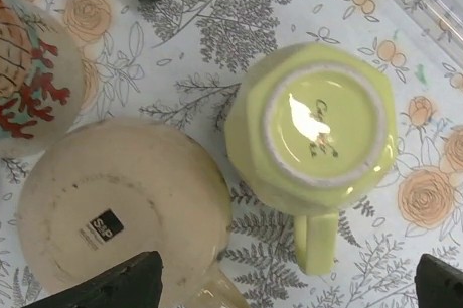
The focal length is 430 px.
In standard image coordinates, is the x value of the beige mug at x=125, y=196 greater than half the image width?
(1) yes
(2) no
(2) no
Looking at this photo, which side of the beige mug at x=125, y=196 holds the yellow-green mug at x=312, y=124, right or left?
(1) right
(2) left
(1) right
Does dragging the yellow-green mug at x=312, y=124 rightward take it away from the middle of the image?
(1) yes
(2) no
(1) yes
